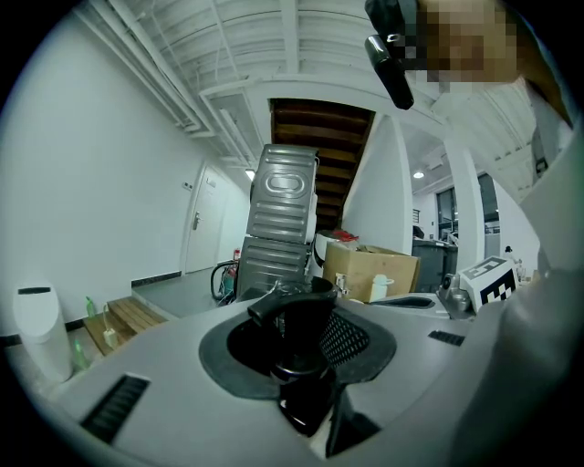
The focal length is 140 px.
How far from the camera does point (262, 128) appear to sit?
5.533 feet

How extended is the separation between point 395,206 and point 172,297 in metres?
2.653

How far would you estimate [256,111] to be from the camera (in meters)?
1.393

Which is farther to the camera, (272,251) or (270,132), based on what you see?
(270,132)

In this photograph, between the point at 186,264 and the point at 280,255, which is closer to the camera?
the point at 280,255

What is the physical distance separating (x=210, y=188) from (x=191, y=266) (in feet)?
5.119

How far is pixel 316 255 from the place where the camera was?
1.785 m

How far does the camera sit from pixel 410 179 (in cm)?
101.4

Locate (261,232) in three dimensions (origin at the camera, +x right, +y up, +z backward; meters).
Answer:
(-0.246, -0.010, -1.062)

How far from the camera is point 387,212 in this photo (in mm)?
1259

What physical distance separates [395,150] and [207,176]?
9.645ft

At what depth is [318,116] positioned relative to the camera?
1405mm

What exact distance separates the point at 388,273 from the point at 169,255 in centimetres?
266.8

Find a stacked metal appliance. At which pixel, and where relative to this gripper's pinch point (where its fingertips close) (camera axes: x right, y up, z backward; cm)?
(283, 219), offset (-8.2, 14.3, -95.6)

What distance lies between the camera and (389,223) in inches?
47.66

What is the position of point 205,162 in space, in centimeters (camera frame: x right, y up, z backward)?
(-160.3, 125.7, -213.9)

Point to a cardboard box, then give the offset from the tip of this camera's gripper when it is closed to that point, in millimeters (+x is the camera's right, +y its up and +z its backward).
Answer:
(370,274), offset (460, -210, -640)

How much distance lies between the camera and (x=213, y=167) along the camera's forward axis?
7.898 feet
